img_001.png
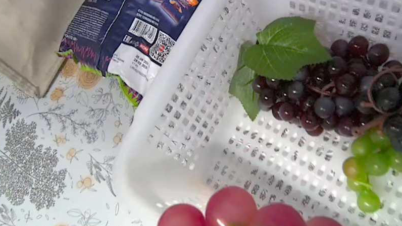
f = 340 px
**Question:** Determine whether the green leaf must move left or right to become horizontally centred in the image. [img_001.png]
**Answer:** left

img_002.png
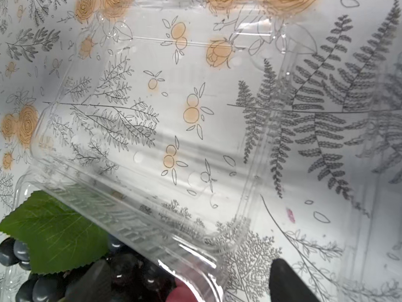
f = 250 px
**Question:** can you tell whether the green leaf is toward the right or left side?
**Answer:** left

